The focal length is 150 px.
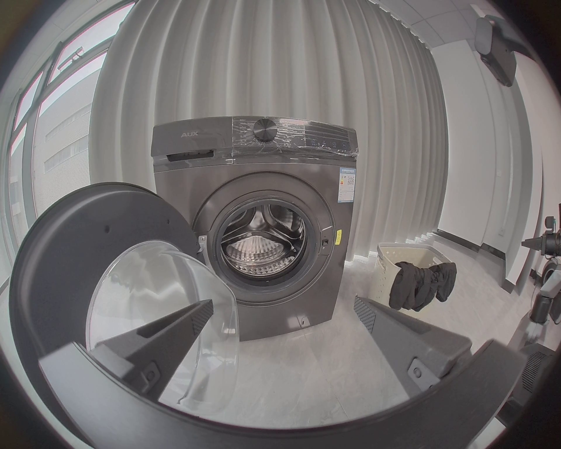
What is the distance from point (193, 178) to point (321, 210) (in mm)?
368

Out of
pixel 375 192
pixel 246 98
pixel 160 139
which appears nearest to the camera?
pixel 160 139

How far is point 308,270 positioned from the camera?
0.519 metres

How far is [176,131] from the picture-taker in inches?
11.22

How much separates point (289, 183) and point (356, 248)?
3.452ft

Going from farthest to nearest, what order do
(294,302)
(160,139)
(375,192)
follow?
(375,192), (294,302), (160,139)

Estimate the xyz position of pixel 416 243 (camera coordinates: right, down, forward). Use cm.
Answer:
(159.7, 21.4, 140.2)

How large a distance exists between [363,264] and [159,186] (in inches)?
53.39

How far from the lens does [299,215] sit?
442mm

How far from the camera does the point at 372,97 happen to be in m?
0.767

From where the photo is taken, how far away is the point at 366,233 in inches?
44.47

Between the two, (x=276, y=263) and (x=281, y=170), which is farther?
(x=276, y=263)

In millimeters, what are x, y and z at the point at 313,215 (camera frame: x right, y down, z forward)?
(100, -28, 458)

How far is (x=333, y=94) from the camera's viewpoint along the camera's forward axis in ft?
2.323

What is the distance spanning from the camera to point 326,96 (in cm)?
72.7

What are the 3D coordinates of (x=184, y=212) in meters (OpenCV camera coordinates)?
(-0.251, -0.031, 0.357)

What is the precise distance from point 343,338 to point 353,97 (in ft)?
4.609

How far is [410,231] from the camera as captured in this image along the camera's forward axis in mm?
1374

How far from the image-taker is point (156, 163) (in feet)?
0.964

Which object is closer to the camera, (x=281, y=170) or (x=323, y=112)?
(x=281, y=170)

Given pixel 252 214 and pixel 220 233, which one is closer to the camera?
pixel 220 233

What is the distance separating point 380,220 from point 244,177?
4.077 ft

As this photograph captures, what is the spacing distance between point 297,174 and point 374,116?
0.998 metres
